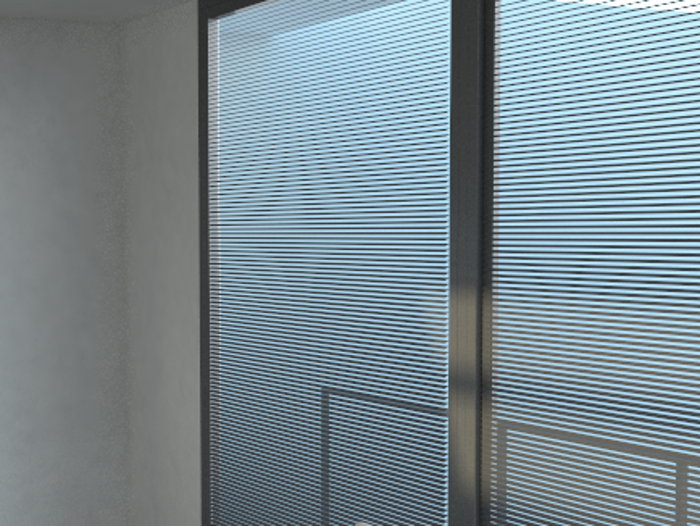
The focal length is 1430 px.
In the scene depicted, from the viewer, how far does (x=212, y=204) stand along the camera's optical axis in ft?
20.2

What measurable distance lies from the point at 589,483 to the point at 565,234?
706mm

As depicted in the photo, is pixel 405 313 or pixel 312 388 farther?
pixel 312 388

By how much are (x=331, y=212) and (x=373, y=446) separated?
883 mm

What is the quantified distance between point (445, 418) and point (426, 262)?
0.52 meters

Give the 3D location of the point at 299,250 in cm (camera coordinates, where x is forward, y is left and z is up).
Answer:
(553, 20, 5)

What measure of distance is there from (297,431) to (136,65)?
2.22 metres

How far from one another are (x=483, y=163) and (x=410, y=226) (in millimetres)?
437

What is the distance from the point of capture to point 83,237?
6936 mm

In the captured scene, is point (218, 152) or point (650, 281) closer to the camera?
point (650, 281)

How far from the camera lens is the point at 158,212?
6651mm

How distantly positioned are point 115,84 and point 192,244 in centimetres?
114

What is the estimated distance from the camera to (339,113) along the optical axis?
17.2 ft

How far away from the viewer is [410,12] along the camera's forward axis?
15.9 ft

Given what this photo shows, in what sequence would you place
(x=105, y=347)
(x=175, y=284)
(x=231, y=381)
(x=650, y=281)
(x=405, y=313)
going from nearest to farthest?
(x=650, y=281) < (x=405, y=313) < (x=231, y=381) < (x=175, y=284) < (x=105, y=347)

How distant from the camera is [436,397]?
4705mm

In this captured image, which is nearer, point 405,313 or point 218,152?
point 405,313

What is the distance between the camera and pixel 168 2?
20.8 feet

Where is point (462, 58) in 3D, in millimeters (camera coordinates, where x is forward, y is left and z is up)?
(4576, -348, 638)

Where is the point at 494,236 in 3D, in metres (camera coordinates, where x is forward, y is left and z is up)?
(4.49, -0.44, 0.08)

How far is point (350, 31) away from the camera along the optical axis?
5.18 meters

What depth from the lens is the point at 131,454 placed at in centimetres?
699

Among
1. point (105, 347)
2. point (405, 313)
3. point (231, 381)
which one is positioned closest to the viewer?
point (405, 313)
